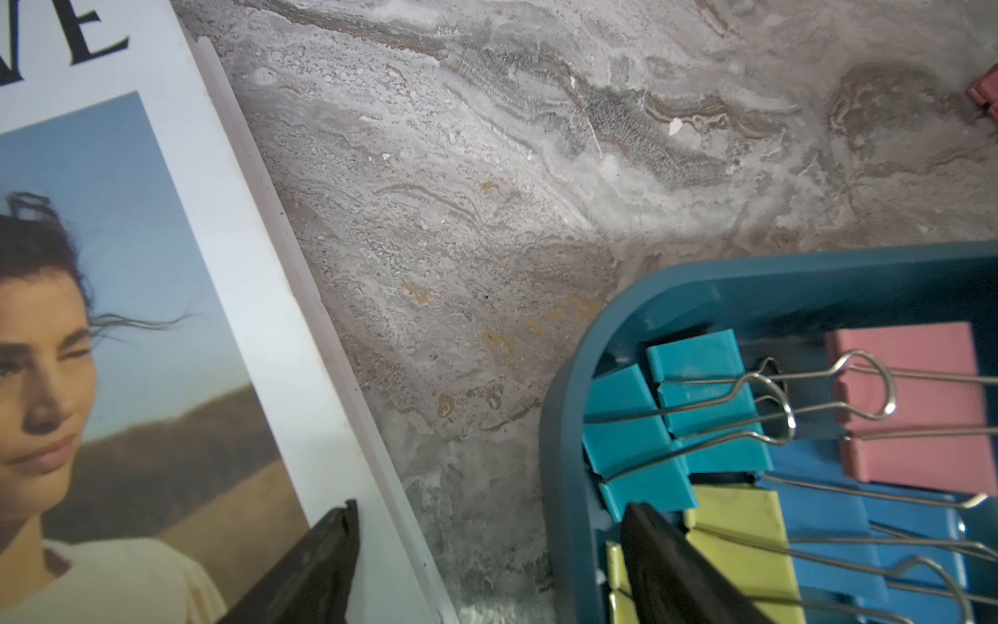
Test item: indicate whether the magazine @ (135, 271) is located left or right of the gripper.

Left

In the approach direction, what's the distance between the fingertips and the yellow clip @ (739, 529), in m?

0.018m

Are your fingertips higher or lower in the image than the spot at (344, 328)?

Lower

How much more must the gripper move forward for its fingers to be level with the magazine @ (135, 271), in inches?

1.2in

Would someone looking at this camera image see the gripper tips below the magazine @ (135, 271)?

Yes

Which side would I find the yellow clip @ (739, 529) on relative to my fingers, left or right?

Right

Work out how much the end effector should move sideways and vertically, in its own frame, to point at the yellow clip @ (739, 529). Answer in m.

Right by 0.091m, then down by 0.036m

